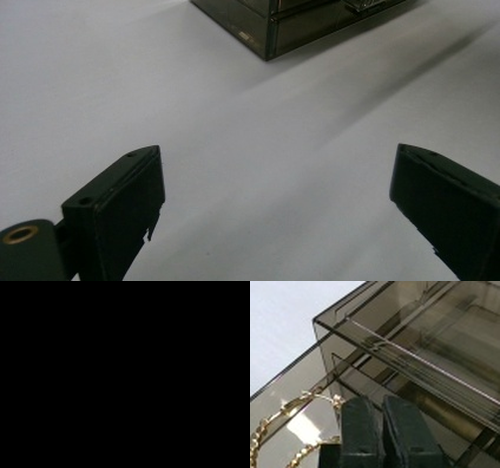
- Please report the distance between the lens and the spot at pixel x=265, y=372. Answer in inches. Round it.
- About 11 in
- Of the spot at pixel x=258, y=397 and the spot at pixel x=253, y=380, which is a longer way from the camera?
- The spot at pixel x=253, y=380
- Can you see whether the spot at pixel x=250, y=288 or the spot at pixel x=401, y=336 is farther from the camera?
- The spot at pixel x=250, y=288
